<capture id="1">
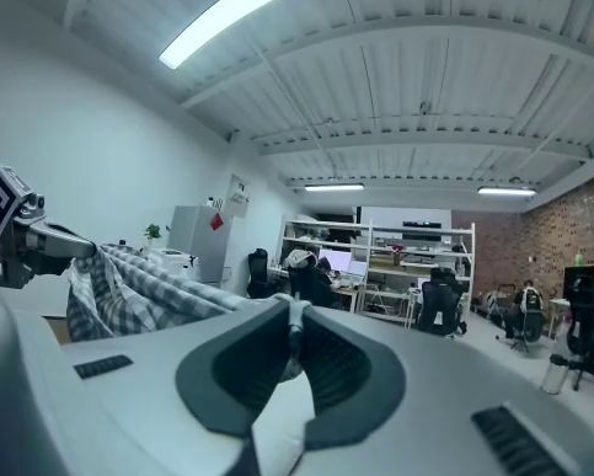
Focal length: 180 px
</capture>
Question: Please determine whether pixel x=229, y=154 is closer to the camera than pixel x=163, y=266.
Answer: no

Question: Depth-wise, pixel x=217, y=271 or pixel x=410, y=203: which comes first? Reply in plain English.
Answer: In the depth comparison of pixel x=217, y=271 and pixel x=410, y=203, the closer one is pixel x=217, y=271.

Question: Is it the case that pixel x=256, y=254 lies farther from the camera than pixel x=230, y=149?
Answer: yes

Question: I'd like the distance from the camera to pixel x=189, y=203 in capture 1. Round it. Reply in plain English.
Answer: The camera sees pixel x=189, y=203 in capture 1 at a depth of 2.2 m.

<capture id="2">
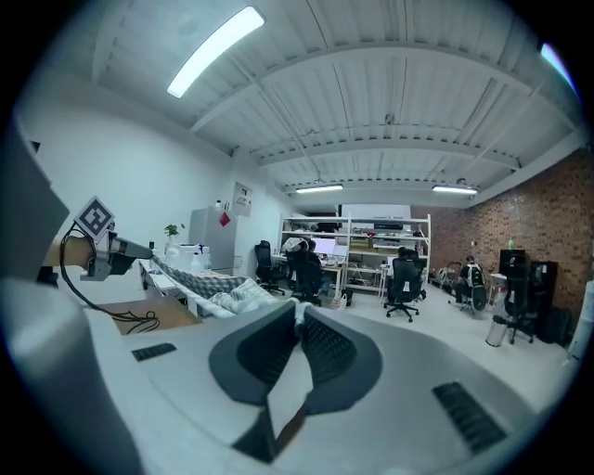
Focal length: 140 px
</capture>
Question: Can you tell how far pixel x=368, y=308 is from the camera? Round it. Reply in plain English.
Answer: The depth at pixel x=368, y=308 is 2.2 m.

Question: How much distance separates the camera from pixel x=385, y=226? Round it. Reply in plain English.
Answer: Relative to the camera, pixel x=385, y=226 sits at a depth of 4.2 m.

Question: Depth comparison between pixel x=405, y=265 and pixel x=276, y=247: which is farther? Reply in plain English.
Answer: Depth comparison of pixel x=405, y=265 and pixel x=276, y=247: the farther is pixel x=276, y=247.

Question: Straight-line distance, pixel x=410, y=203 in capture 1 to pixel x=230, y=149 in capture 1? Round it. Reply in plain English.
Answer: The distance from pixel x=410, y=203 in capture 1 to pixel x=230, y=149 in capture 1 is 3.6 m.

